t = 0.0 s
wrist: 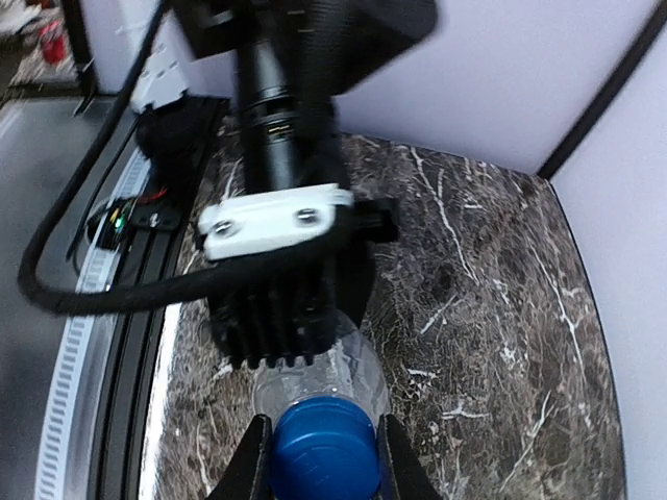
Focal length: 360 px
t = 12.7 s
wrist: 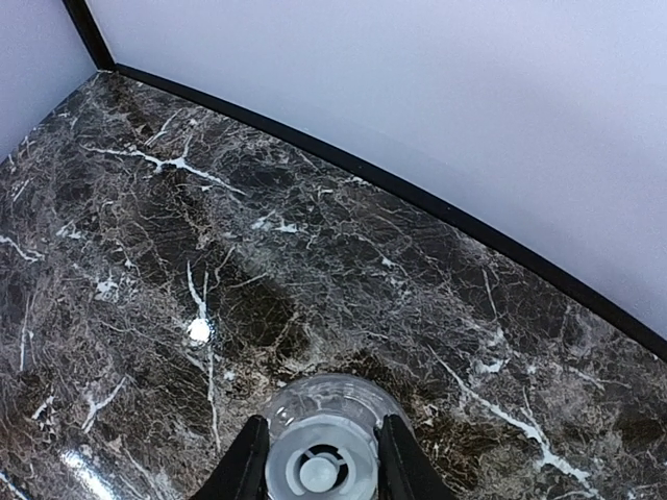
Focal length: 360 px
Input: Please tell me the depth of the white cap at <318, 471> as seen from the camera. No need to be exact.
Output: 3 inches
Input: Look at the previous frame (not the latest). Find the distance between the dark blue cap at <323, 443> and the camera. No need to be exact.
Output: 3 inches
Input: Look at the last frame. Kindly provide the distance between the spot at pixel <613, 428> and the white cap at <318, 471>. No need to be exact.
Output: 13 inches
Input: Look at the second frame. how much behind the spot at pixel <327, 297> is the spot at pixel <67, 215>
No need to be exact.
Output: 2 inches
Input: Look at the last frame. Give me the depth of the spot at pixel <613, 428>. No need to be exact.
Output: 9 inches
